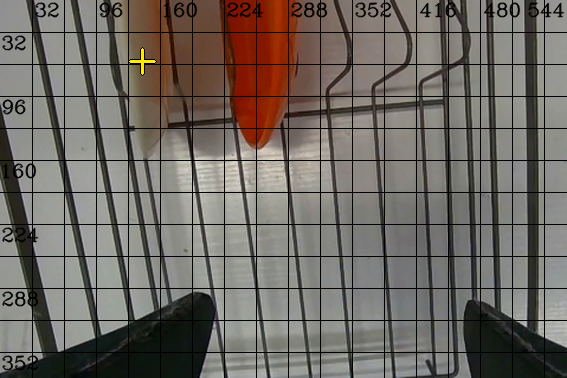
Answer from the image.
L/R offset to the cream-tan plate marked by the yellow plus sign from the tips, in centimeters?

9 centimeters left.

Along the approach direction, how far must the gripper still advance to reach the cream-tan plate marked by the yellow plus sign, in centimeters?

12 centimeters.

